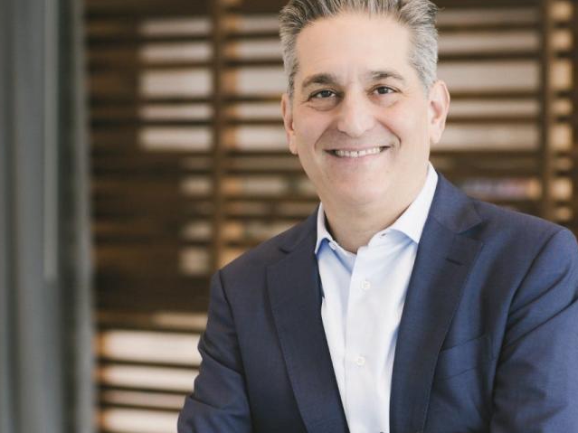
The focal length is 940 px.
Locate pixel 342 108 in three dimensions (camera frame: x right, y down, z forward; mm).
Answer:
(83, -167, 1456)

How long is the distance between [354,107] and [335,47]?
10 cm

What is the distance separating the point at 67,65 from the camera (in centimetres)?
318

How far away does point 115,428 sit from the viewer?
129 inches

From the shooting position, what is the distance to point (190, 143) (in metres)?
3.19

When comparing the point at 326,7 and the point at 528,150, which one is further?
the point at 528,150

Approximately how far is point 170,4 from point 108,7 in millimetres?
232

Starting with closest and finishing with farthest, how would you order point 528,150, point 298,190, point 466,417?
point 466,417 → point 528,150 → point 298,190

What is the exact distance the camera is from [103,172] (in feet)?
10.6

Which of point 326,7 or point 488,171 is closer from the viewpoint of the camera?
point 326,7

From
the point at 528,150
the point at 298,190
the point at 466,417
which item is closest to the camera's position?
the point at 466,417

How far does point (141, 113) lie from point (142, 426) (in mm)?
1080

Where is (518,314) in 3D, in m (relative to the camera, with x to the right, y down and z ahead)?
(0.35, 0.15, 1.42)

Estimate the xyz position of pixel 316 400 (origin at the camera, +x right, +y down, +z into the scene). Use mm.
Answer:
(43, 295, 1496)

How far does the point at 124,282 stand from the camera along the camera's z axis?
3224mm

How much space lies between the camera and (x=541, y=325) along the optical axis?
1409mm

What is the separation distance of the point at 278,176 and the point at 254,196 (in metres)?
0.10

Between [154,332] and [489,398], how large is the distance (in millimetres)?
1868

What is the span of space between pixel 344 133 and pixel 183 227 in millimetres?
1760

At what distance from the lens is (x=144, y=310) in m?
3.17

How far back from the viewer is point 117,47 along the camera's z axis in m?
3.21

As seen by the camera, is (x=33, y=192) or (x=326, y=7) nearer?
(x=326, y=7)

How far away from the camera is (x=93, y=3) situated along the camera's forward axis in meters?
3.20
